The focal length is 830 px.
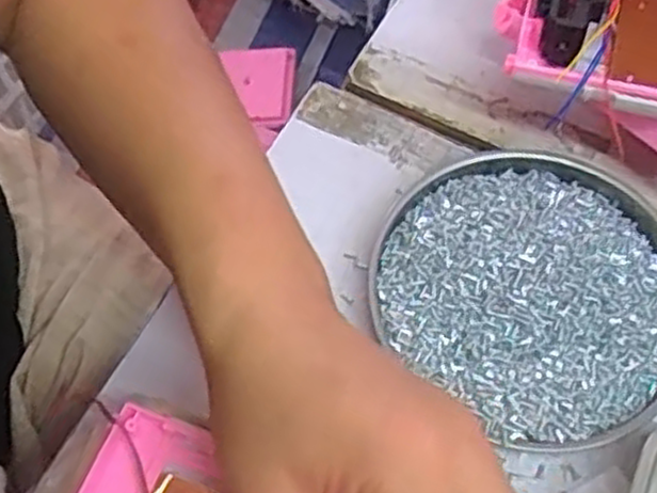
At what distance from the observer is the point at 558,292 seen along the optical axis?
356 mm

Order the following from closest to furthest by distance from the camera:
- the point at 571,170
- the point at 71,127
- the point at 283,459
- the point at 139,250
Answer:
the point at 283,459
the point at 71,127
the point at 571,170
the point at 139,250

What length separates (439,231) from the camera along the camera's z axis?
1.210 feet

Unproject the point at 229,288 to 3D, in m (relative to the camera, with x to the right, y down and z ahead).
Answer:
(-0.032, 0.014, 0.272)

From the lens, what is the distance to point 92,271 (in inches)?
17.65

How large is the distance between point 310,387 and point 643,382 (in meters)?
0.17

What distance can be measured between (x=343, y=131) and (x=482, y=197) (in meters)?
0.09

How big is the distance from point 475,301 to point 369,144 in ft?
0.36

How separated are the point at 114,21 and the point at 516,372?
0.21m

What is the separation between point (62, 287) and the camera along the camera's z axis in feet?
1.46

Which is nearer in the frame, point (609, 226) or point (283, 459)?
point (283, 459)

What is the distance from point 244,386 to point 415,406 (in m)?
0.05

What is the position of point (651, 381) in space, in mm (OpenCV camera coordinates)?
(132, 55, 346)

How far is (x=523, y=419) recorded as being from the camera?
32.9cm

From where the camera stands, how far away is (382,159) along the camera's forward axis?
41.8 cm

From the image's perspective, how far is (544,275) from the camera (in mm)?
357

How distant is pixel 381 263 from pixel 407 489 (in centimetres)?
15.7

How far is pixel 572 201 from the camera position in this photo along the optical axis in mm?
377

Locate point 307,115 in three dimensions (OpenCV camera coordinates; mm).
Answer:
(-11, -67, 429)

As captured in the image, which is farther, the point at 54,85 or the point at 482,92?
the point at 482,92

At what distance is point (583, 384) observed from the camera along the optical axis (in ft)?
1.12

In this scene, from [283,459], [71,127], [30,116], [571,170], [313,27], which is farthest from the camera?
[313,27]

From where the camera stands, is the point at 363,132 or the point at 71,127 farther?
the point at 363,132
